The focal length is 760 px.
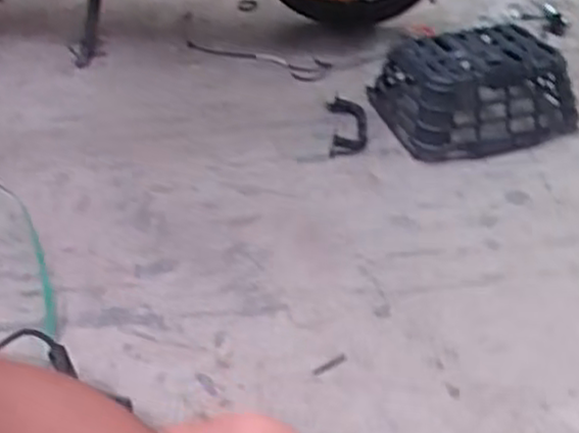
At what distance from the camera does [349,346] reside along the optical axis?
0.967 m

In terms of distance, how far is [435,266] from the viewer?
106.8 centimetres

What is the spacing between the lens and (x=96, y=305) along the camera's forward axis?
1.021 metres

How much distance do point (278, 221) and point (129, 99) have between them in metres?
0.383

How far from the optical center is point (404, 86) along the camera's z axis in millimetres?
1271

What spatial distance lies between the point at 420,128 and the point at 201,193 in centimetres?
36.2

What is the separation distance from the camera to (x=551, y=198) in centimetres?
114.8

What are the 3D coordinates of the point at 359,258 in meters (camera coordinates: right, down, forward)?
(0.099, 0.060, 1.074)

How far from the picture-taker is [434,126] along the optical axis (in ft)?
3.946

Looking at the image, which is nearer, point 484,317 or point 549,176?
point 484,317

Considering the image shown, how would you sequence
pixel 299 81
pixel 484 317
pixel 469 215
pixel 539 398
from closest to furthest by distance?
pixel 539 398 < pixel 484 317 < pixel 469 215 < pixel 299 81

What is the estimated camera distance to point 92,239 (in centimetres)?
110.4

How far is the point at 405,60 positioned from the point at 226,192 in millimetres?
397

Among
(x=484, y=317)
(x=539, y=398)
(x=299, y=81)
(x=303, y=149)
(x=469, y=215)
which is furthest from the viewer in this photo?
(x=299, y=81)

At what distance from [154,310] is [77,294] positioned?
110 millimetres

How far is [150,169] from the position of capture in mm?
1178

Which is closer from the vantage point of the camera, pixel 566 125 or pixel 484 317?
pixel 484 317

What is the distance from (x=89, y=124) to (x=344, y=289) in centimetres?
55.1

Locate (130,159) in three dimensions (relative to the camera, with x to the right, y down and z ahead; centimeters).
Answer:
(-25.4, -9.1, 120.6)

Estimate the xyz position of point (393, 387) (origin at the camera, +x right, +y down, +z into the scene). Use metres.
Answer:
(0.127, 0.208, 0.929)

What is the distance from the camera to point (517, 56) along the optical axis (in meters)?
1.272

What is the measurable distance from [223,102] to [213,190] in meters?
0.223
